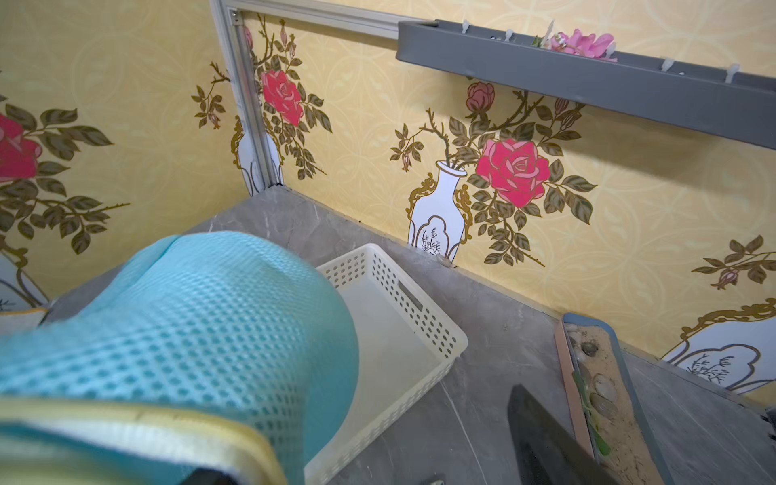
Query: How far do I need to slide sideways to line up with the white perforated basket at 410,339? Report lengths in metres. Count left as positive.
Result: -0.023
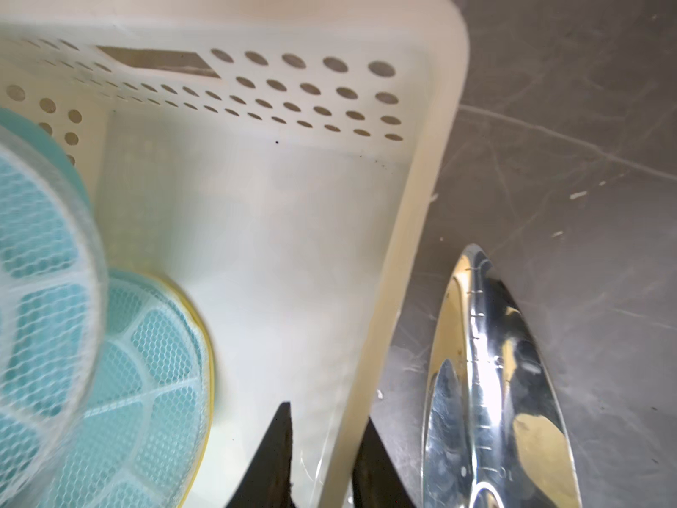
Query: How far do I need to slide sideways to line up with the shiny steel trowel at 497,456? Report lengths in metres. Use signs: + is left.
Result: -0.076
